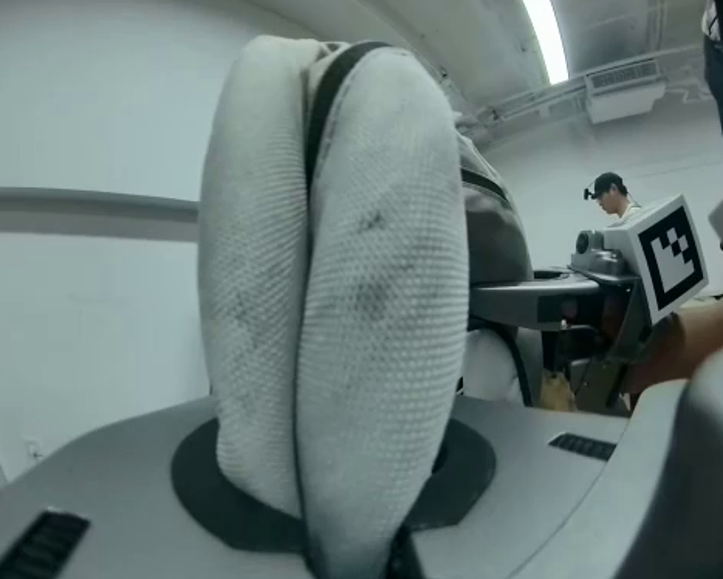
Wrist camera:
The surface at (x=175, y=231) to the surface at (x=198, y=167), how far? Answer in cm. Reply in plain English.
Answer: The 3D distance between the surface at (x=175, y=231) and the surface at (x=198, y=167) comes to 29.8 centimeters.
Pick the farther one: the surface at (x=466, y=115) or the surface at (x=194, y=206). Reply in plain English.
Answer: Of the surface at (x=466, y=115) and the surface at (x=194, y=206), the one sitting further away is the surface at (x=466, y=115).
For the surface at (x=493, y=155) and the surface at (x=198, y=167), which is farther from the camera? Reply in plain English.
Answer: Given the surface at (x=493, y=155) and the surface at (x=198, y=167), the farther one from the lens is the surface at (x=493, y=155).
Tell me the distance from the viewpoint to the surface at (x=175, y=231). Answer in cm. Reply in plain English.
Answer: The range from the camera to the surface at (x=175, y=231) is 79.3 centimeters.
